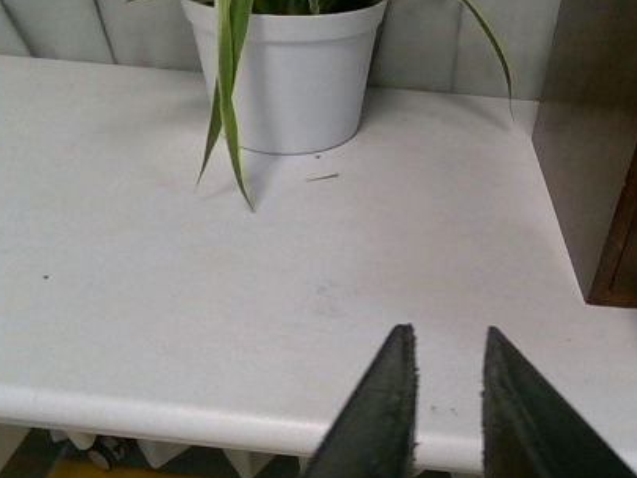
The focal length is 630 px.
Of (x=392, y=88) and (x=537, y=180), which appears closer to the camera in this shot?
(x=537, y=180)

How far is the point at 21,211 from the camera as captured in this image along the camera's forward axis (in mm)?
502

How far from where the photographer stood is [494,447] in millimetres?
84

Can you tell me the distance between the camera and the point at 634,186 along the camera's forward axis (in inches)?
13.88

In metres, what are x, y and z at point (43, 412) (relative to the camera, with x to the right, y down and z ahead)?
(-0.146, 0.093, 0.352)

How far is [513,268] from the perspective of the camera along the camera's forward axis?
1.451 ft

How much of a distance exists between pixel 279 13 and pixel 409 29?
192 millimetres

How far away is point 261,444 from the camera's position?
339 mm

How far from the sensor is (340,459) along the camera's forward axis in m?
0.069

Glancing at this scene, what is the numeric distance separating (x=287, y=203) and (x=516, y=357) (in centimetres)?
43.0

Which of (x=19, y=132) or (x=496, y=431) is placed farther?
(x=19, y=132)

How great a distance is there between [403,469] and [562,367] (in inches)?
12.91

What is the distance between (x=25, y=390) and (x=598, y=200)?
36.1 cm

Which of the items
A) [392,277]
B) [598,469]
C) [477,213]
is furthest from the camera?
[477,213]

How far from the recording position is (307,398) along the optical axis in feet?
1.145

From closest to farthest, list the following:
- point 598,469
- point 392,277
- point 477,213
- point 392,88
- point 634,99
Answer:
1. point 598,469
2. point 634,99
3. point 392,277
4. point 477,213
5. point 392,88

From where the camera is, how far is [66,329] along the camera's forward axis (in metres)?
0.396

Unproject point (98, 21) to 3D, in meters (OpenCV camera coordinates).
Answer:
(-0.245, -0.244, 0.725)

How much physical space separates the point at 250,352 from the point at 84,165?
0.905 ft

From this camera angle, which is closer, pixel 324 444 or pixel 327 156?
pixel 324 444

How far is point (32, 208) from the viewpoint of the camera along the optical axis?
19.95 inches

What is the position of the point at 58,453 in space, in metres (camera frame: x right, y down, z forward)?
(-0.471, 0.393, 1.199)

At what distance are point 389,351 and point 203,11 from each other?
1.575 feet
